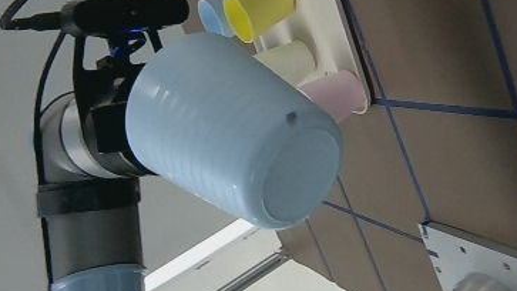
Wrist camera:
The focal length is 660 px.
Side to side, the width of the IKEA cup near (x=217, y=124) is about 0.079 m.
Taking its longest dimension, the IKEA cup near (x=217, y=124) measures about 0.123 m.
